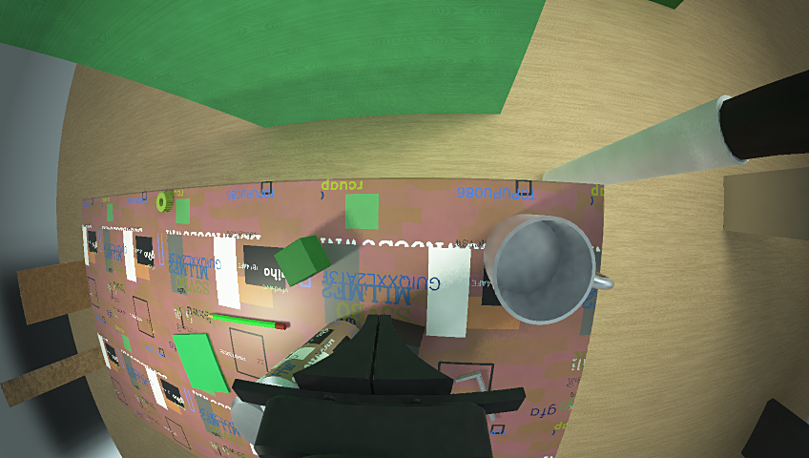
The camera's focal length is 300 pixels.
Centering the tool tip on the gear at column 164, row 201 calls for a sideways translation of 334 mm to the left.
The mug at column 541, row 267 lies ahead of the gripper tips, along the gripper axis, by 106 mm.
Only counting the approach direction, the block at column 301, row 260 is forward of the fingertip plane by 117 mm.
